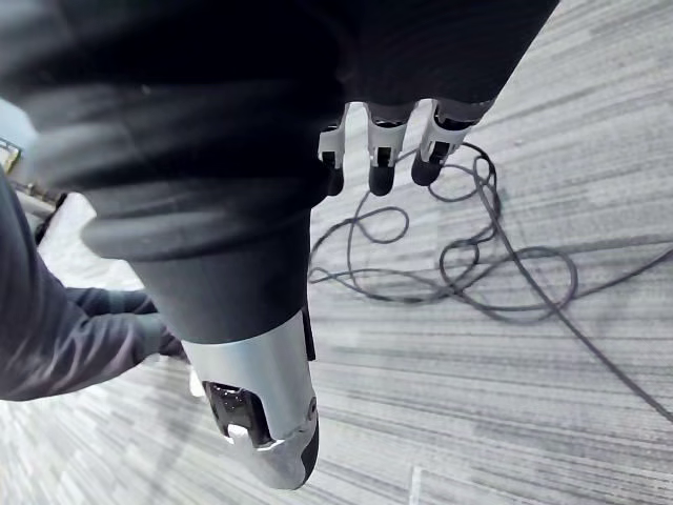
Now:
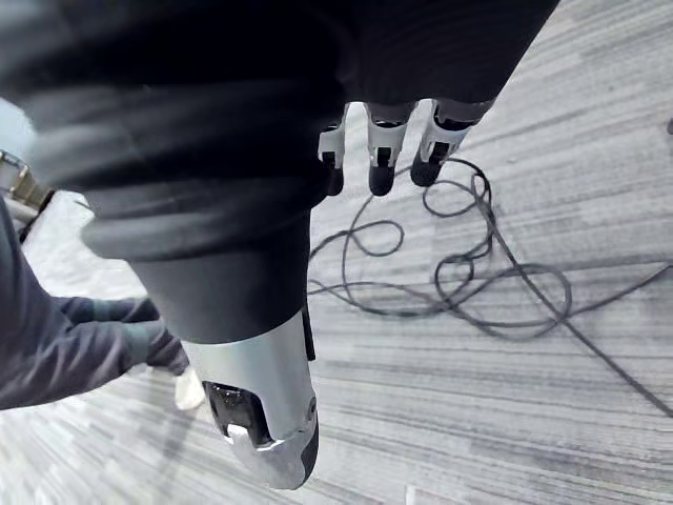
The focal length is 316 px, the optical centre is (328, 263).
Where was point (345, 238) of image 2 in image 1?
[350, 226]
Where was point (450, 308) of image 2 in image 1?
[455, 293]
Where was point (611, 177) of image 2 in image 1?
[620, 156]
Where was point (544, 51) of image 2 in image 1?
[552, 28]
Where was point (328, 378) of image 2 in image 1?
[334, 363]
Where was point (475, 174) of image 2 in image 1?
[481, 157]
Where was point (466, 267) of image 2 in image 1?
[471, 252]
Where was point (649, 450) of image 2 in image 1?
[655, 431]
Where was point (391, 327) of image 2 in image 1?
[396, 313]
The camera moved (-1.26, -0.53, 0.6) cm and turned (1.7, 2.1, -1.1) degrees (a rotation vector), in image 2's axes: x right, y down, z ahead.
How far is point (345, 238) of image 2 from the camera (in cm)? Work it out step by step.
In image 1: (350, 226)
Lens distortion: small
Corrected for the turn = (350, 226) rotated by (-1.7, -2.1, 1.1) degrees = (339, 236)
Parallax in x = 339 - 345 = -6 px, too small to triangulate
Depth by eye ~ 74.1 cm
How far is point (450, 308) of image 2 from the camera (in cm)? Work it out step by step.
In image 1: (455, 293)
Lens distortion: small
Corrected for the turn = (455, 293) rotated by (-1.7, -2.1, 1.1) degrees = (441, 304)
Parallax in x = 441 - 450 = -9 px, too small to triangulate
Depth by eye ~ 52.4 cm
